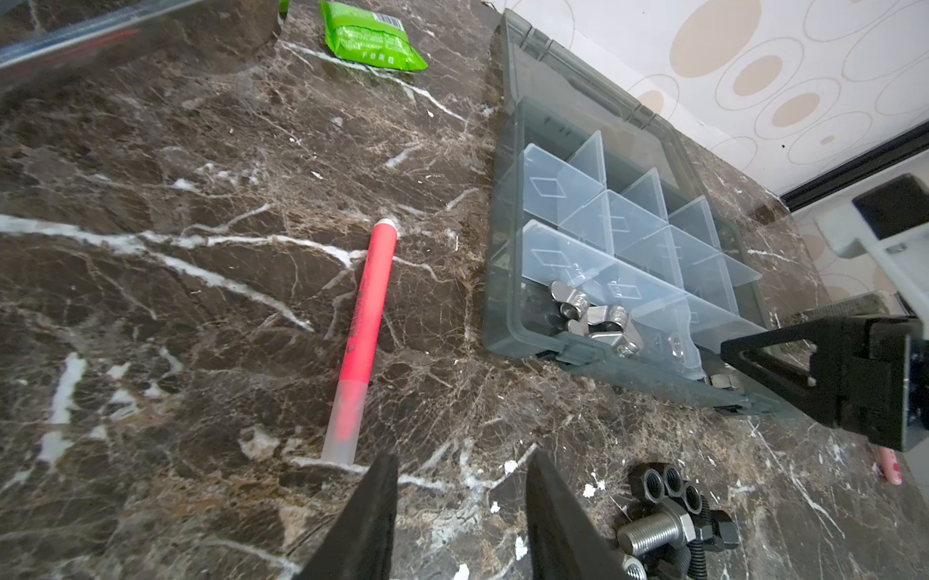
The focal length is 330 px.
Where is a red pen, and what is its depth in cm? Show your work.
Location: (362, 336)
Opposite edges: (336, 463), (386, 219)
Size in pixels = sqrt((386 - 336)^2 + (463 - 219)^2) = 249 px
Physical size ≈ 13.0 cm
Depth = focal length * physical size / size in pixels = 330 * 13.0 / 249 = 17.2 cm
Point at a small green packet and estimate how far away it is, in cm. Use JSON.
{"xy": [369, 38], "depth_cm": 25.8}
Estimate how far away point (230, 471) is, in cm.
14.4
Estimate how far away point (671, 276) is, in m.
0.26
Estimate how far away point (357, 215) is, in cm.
21.8
